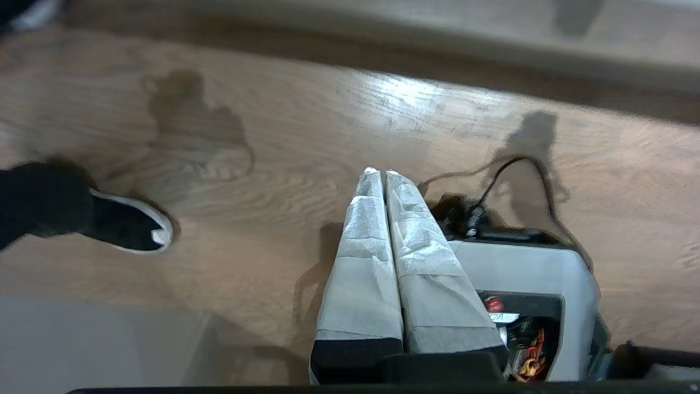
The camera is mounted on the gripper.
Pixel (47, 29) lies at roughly 64.9 cm from the camera.
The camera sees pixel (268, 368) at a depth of 96.2 cm.
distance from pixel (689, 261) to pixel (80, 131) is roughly 149.8 cm
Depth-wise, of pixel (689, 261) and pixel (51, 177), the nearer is pixel (51, 177).
